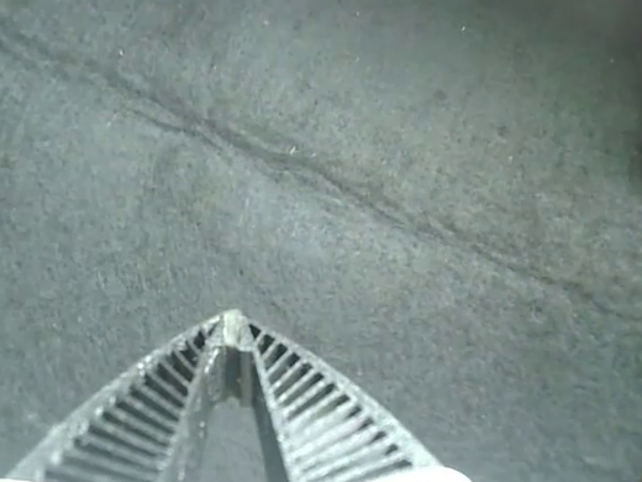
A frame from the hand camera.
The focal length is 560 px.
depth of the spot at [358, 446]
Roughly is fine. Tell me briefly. The depth is 9 cm.
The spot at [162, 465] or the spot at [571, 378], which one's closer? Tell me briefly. Looks like the spot at [162, 465].
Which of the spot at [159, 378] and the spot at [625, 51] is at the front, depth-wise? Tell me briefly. The spot at [159, 378] is nearer the lens.
